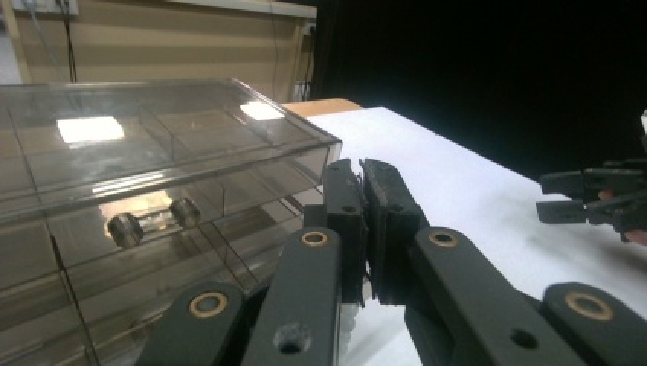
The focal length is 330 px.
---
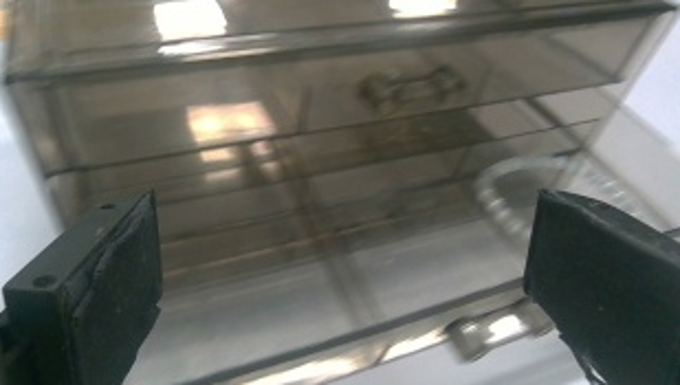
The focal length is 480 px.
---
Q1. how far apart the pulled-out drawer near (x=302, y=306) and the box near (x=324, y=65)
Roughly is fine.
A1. approximately 4 inches

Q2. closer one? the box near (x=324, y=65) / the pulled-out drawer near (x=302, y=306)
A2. the box

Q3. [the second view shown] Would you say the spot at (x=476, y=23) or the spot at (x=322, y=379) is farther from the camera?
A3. the spot at (x=476, y=23)

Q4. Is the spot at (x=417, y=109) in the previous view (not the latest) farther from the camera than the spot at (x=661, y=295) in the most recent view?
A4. yes

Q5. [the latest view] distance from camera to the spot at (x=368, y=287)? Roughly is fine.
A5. approximately 8 inches

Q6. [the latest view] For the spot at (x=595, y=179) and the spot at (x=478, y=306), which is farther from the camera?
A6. the spot at (x=595, y=179)

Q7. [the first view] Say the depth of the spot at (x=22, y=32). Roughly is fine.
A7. approximately 43 inches

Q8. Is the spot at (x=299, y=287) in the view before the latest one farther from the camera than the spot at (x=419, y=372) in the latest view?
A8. no

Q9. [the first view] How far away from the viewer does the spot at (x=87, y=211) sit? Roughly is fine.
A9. approximately 5 inches

